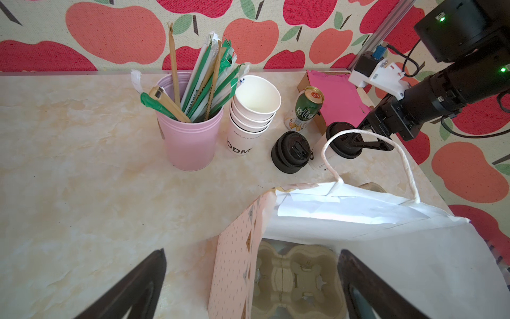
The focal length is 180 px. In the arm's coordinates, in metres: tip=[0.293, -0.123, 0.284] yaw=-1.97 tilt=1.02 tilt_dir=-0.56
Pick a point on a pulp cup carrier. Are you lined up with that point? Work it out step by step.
Pulp cup carrier: at (295, 276)
Spot straight below the gripper: (213, 265)
Error right in the picture ≈ 0.154 m
Error up in the picture ≈ -0.016 m
Picture right, in the arm's axes = (cos(yaw), sin(yaw)) = (cos(-1.97), sin(-1.97)) = (-0.389, -0.921)
Picture up, in the arm's axes = (-sin(yaw), cos(yaw)) = (0.921, -0.389)
Move = error right * picture right + error up * picture up = 0.154 * (-0.389, -0.921) + (-0.016) * (0.921, -0.389) = (-0.075, -0.136) m
Target = tip + move = (0.293, -0.123) + (-0.075, -0.136) = (0.218, -0.259) m
Distance to move = sqrt((-0.075)^2 + (-0.136)^2) = 0.155 m
Lined up (within 0.02 m)? 0.155 >= 0.02, so no
